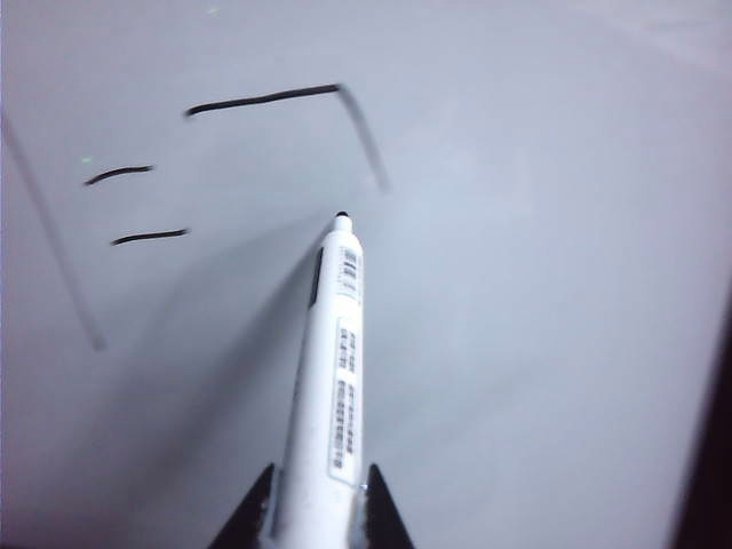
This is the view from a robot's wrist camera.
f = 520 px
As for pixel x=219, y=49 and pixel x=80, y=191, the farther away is pixel x=80, y=191.
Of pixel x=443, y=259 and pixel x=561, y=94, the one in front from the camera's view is pixel x=561, y=94.
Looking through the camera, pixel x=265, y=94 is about 18.1 cm away.
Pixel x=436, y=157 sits 18.1 cm from the camera.
